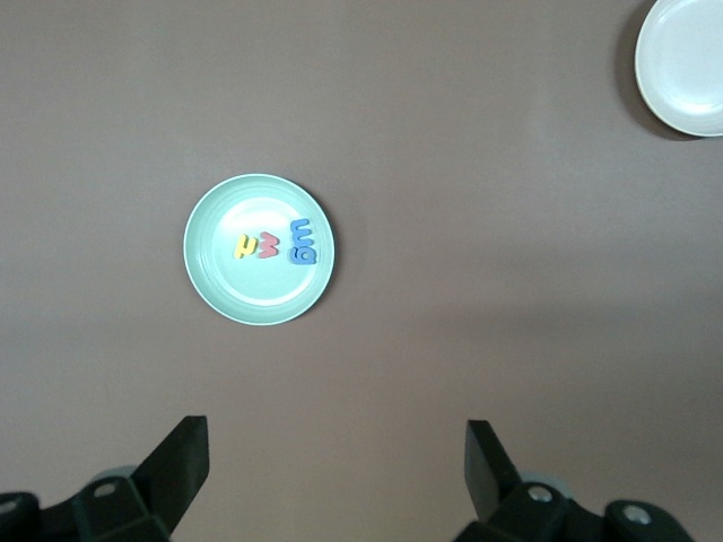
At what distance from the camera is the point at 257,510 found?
0.65 meters

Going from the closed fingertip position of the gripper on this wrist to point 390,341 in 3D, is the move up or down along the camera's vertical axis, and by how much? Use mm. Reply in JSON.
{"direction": "down", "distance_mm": 29}

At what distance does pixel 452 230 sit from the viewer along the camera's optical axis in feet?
1.93

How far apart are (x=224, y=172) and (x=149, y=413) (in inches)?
14.46

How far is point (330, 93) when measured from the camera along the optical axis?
57.0cm

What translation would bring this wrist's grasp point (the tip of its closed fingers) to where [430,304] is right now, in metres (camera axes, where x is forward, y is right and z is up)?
(0.439, 0.101, 0.023)

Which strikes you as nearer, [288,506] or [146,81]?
[146,81]

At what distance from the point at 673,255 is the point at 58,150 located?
0.85 meters

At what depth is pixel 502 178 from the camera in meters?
0.58

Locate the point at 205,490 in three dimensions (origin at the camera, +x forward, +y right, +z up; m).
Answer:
(0.651, -0.240, -0.322)

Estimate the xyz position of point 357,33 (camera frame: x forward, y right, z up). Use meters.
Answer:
(0.560, -0.010, 0.312)

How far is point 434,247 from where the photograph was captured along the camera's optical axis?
0.59 metres

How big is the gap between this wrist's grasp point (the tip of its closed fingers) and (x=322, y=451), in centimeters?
51.3

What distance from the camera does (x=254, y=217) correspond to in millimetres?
588

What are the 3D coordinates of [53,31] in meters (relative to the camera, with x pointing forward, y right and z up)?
(0.570, -0.408, 0.321)

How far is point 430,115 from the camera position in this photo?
57.0 centimetres

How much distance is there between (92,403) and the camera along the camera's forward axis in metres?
0.64

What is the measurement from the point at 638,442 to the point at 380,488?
0.38 m

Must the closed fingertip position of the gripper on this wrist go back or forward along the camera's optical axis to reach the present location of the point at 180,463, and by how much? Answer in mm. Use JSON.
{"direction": "back", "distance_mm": 35}

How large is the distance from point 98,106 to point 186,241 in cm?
21.8

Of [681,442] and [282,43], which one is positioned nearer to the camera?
[282,43]

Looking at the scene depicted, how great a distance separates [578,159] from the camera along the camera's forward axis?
57.3 centimetres

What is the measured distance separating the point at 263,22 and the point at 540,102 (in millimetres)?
373

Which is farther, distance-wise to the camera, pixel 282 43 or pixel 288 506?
pixel 288 506

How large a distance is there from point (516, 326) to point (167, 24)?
24.20 inches
